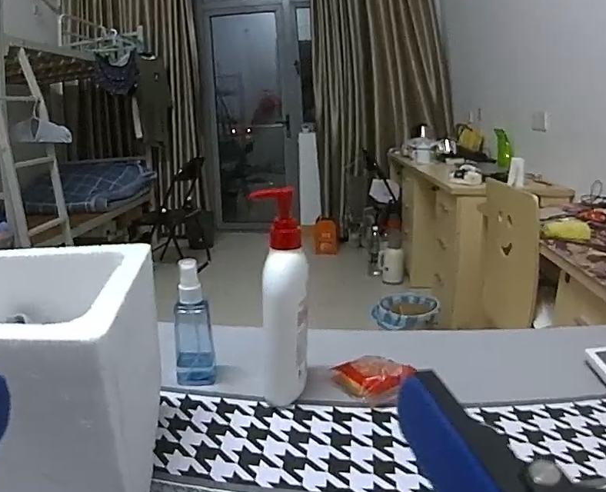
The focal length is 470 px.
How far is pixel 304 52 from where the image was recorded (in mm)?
3784

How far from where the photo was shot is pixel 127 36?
3.24m

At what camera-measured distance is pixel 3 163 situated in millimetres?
1646

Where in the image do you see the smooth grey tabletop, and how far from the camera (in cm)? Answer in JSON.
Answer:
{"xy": [510, 353], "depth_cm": 51.4}

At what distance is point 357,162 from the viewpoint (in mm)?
3786

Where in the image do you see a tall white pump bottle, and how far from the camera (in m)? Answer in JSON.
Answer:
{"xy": [284, 314], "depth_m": 0.403}

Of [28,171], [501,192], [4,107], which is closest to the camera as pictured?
[501,192]

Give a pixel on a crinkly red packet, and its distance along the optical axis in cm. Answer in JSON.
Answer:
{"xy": [373, 376], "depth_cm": 43.9}

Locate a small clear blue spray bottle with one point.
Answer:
[194, 330]

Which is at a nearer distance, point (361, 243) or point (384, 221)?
point (384, 221)

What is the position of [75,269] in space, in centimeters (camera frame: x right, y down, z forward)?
(-18.3, 2.0, 35.1)

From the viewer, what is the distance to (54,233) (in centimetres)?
207.5

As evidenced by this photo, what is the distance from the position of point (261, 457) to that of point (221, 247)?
341.6 centimetres

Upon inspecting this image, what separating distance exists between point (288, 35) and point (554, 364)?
3.80 meters

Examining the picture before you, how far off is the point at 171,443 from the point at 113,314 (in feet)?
0.60

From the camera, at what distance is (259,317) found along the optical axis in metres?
2.40

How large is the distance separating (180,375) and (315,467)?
0.18 m

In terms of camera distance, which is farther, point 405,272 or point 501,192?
point 405,272

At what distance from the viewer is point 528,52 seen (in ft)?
6.75

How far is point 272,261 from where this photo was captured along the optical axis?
15.83 inches

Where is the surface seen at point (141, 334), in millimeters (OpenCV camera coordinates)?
(-109, 61, 305)
